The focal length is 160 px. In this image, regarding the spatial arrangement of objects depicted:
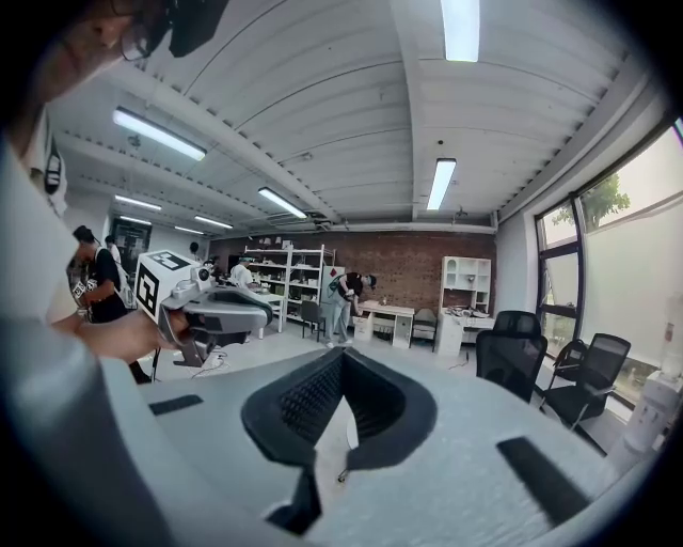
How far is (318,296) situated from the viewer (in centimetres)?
359.7

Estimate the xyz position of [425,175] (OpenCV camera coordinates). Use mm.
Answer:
(1197, -1329, 2066)

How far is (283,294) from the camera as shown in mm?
4032

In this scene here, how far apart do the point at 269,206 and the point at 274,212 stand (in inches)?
14.11

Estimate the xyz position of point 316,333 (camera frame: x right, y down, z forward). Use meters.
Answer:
(-0.619, 1.504, 3.334)

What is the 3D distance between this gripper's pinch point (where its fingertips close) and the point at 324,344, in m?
3.144

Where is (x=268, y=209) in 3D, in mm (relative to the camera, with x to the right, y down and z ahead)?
(-2071, -1501, 4003)

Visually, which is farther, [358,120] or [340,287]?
[340,287]

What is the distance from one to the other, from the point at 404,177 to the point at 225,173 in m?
3.097

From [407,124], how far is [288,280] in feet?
12.651

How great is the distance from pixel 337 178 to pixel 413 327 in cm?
314.6

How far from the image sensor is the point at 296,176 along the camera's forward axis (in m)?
2.490

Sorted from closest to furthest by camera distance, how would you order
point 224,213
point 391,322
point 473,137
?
point 473,137 < point 391,322 < point 224,213

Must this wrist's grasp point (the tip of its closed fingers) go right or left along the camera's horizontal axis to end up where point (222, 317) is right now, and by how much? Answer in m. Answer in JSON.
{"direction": "left", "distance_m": 0.133}

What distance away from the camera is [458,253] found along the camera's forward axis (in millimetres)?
3106

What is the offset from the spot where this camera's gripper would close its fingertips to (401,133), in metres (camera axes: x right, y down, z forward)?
(0.627, -1.489, 1.296)

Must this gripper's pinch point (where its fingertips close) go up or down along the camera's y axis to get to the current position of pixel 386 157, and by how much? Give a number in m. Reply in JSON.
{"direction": "up", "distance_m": 1.464}

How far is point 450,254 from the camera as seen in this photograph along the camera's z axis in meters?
3.172

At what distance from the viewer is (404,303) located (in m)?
3.472

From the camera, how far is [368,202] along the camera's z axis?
324.3cm

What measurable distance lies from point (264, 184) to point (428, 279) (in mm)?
3936

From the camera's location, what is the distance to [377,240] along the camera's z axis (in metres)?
3.835

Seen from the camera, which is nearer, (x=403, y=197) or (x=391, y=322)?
(x=403, y=197)

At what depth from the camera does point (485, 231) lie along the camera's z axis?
269.7cm

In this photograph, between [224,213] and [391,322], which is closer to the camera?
[391,322]

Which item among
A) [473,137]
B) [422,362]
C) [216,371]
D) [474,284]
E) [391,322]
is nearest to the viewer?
[473,137]

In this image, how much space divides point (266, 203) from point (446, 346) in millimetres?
5020
